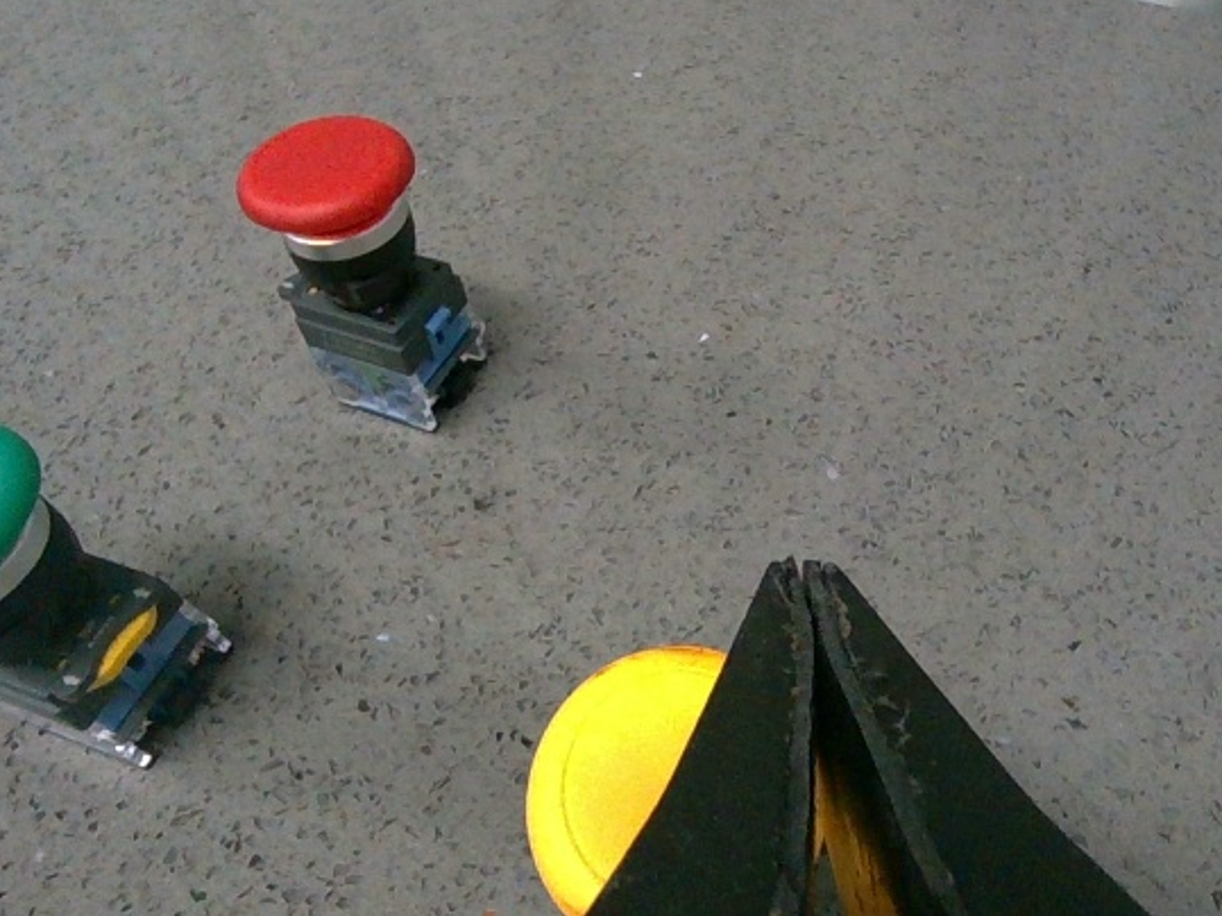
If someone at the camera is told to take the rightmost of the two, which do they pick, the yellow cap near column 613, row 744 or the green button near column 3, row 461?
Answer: The yellow cap.
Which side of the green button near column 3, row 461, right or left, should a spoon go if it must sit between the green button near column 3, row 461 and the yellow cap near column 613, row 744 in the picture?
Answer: Right.
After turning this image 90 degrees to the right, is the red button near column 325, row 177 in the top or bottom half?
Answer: Top.
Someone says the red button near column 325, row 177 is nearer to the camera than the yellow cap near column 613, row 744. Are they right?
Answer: No.
